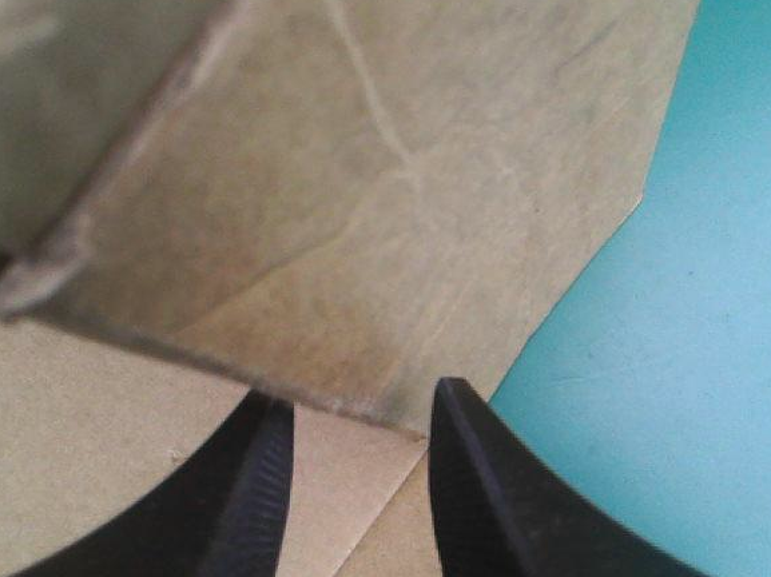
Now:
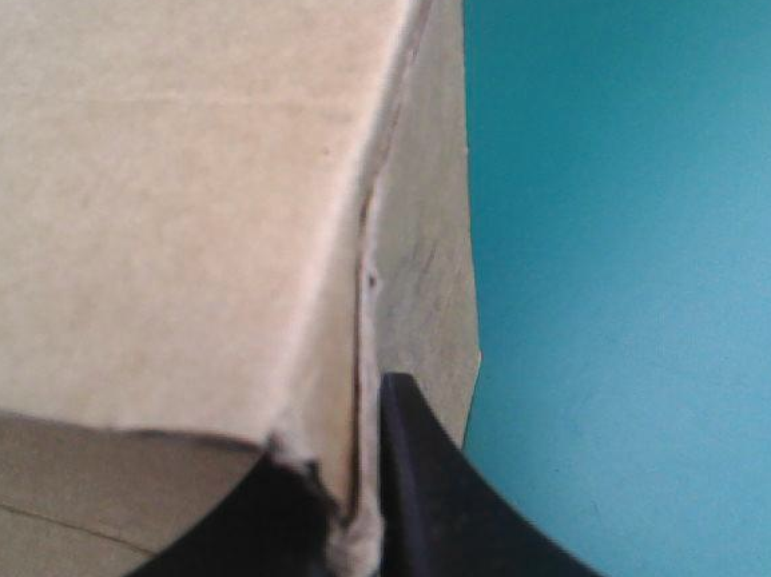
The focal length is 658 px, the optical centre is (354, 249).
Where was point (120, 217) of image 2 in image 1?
out of view
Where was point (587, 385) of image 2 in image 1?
[729, 208]
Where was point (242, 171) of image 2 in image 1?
out of view
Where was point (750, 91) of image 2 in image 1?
out of view
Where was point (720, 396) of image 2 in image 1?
out of view
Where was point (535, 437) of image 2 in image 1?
[653, 253]
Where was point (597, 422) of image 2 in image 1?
[732, 250]
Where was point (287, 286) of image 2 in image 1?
out of view
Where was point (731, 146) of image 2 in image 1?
out of view
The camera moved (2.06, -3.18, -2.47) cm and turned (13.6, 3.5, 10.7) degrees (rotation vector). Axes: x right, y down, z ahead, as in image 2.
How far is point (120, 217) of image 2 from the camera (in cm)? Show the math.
Same point in image 1: out of view, so can't triangulate
Depth ≈ 9.7 cm
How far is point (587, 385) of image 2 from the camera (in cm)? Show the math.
Same point in image 1: (729, 208)
Lens distortion: small
With the camera's turn undone = (729, 208) rotated by (-13.6, -3.5, -10.7) degrees = (679, 299)
Parallax in x = 679 - 587 = 92 px
Pixels from centre = 679 - 354 = 325 px
Depth = (focal length × move right - pixels from centre × move ahead) / parallax = (658 × 2.06 - 325 × (-2.47)) / 92 = (1355.48 - (-802.75)) / 92 = 2158.23 / 92 = 23.5 cm
